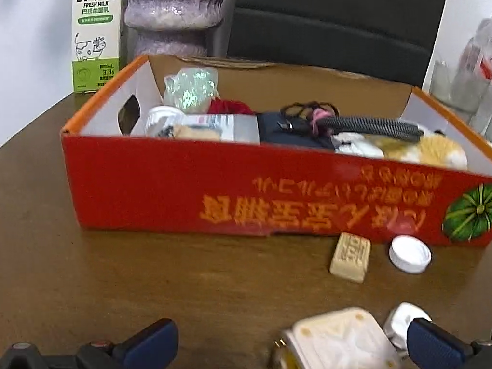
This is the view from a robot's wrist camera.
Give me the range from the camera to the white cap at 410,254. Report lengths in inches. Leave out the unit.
9.5
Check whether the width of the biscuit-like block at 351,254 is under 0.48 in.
No
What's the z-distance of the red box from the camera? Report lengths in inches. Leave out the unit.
7.7
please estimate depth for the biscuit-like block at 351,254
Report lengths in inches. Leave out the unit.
9.0
